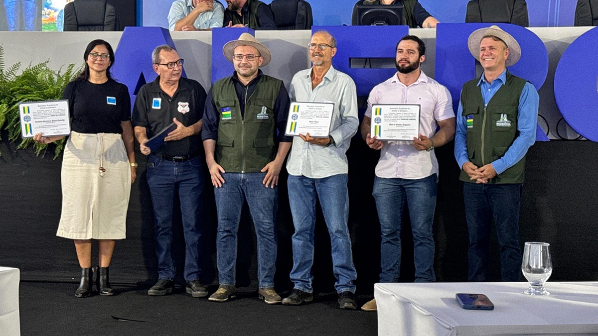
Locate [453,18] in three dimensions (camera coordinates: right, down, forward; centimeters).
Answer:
(174, -168, 785)

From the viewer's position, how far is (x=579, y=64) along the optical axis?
4.51 meters

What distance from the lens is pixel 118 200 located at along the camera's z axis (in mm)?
4426

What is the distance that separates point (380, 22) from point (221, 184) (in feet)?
5.36

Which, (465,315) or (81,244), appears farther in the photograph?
(81,244)

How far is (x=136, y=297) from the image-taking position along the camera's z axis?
4.37 metres

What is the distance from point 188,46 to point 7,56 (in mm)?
1493

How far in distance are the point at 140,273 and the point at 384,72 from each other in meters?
2.15

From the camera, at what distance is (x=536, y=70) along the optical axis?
179 inches

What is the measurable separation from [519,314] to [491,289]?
0.31 m

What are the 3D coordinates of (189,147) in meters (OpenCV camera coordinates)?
(-0.70, -0.13, 4.43)

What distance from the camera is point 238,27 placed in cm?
501

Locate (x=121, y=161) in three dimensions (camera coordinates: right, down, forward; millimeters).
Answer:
(-1120, -41, 4406)

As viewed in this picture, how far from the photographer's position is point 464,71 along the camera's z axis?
15.2 feet

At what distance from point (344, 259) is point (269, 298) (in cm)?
52

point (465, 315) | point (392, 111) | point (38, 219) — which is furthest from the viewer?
point (38, 219)

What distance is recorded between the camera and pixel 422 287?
6.98ft

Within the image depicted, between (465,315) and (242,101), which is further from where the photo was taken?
(242,101)

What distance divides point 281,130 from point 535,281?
7.95 feet

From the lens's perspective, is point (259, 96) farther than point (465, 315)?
Yes

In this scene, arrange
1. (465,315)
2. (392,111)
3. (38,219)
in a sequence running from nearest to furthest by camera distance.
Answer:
(465,315), (392,111), (38,219)

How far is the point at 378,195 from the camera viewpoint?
421 centimetres

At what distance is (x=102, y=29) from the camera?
620 cm
